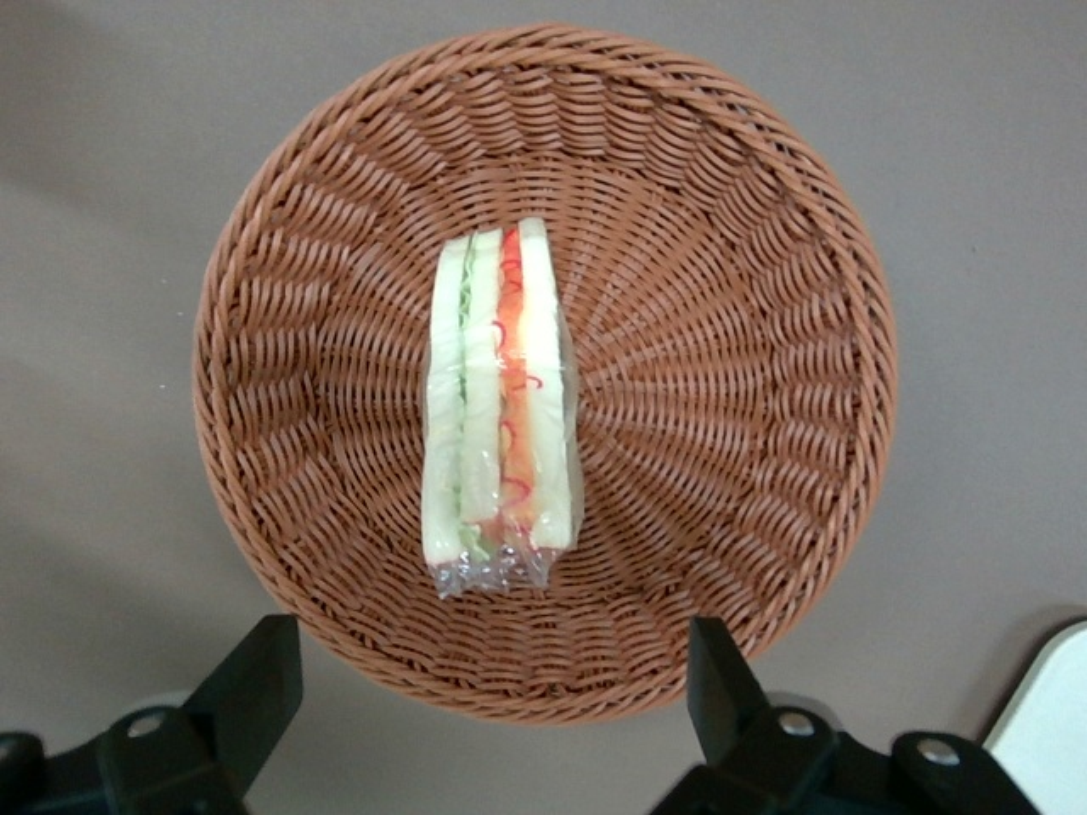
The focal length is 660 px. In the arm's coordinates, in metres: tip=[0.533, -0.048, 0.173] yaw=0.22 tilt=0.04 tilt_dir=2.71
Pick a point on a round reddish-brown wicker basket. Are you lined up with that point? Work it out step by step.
Round reddish-brown wicker basket: at (748, 391)
Spot straight below the gripper: (512, 563)
Error right in the picture ≈ 0.102 m
Error up in the picture ≈ 0.042 m
Picture right, in the arm's axes = (cos(yaw), sin(yaw)) = (cos(0.22), sin(0.22)) = (0.976, 0.218)
Picture up, in the arm's axes = (-sin(yaw), cos(yaw)) = (-0.218, 0.976)
Move = error right × picture right + error up × picture up = 0.102 × (0.976, 0.218) + 0.042 × (-0.218, 0.976) = (0.090, 0.063) m
Goal = tip + move = (0.533, -0.048) + (0.090, 0.063) = (0.623, 0.015) m
Distance to move = √(0.090² + 0.063²) = 0.110 m
Lined up (within 0.02 m)? 0.110 ≥ 0.02, so no
